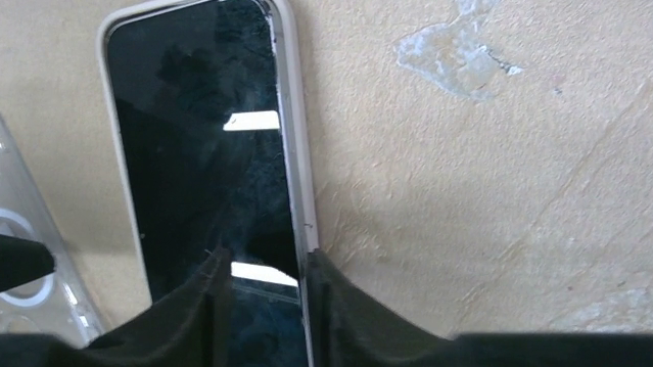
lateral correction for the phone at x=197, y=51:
left
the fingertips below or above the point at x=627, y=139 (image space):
below
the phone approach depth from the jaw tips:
5.4 cm
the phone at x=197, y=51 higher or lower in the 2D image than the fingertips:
higher
